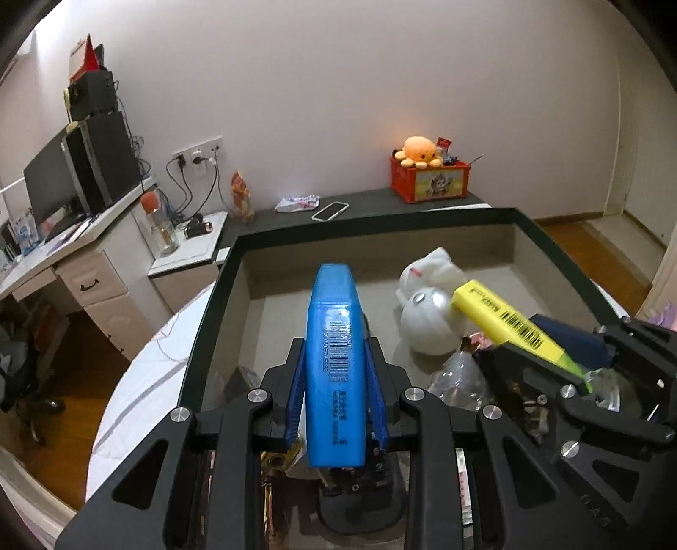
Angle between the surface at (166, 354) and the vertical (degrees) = 90
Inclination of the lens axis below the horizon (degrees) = 40
